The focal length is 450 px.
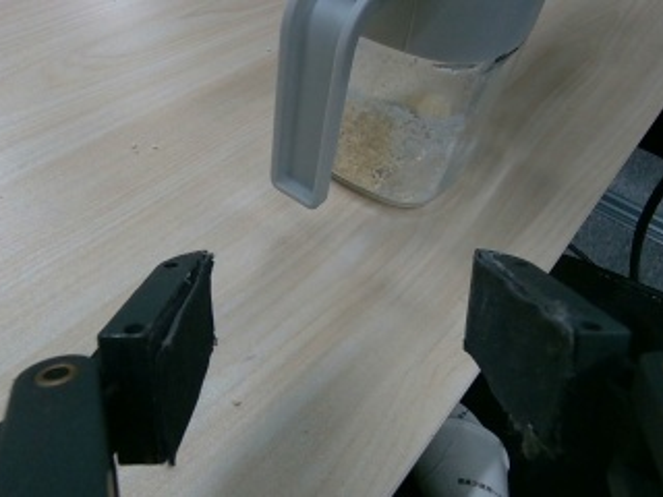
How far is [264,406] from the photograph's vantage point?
0.451ft

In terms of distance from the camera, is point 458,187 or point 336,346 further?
point 458,187

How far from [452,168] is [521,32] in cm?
5.9

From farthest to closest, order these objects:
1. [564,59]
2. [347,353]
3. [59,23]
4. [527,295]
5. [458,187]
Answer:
[564,59]
[59,23]
[458,187]
[347,353]
[527,295]

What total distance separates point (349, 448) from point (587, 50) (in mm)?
304

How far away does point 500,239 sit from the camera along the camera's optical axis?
19.2cm

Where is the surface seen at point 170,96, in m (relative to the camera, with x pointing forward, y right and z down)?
(0.230, -0.084, -0.080)

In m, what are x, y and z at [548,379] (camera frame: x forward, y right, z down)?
(0.075, 0.035, 0.021)

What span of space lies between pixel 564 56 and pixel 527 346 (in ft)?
0.93

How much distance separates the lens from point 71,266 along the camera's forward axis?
0.16 m

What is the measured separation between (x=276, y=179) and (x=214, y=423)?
8.4 centimetres

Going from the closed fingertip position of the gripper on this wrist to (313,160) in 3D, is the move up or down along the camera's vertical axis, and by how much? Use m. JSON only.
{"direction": "up", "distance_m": 0.036}

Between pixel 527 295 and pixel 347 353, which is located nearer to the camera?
pixel 527 295

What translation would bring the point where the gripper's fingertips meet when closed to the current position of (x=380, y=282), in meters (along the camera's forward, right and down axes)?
(0.057, 0.015, 0.005)

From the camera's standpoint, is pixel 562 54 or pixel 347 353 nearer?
pixel 347 353

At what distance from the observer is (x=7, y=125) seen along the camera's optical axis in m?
0.20

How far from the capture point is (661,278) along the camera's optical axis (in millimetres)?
1075

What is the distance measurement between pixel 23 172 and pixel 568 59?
318 mm

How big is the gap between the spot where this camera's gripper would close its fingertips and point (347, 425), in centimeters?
5.2

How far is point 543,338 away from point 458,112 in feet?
0.35

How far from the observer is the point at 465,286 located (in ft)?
0.57

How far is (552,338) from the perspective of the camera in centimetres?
7.3

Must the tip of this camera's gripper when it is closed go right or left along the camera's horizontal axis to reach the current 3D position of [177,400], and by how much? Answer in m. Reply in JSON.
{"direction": "left", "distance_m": 0.030}

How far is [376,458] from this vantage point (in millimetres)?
132

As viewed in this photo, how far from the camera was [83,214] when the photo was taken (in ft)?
0.58

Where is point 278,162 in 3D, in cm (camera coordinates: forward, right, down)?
(15.7, -1.9, -3.0)

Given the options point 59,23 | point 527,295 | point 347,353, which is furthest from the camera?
point 59,23
